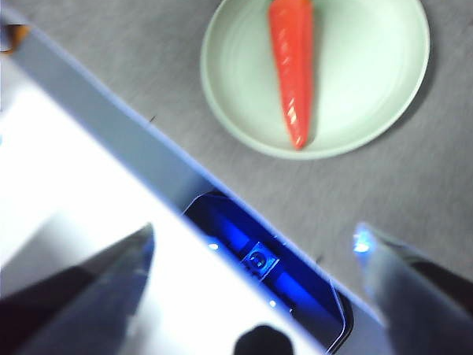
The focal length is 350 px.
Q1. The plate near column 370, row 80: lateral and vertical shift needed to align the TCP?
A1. Right: 10.1 centimeters, up: 2.7 centimeters.

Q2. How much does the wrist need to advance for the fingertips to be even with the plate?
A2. 21.0 centimeters.

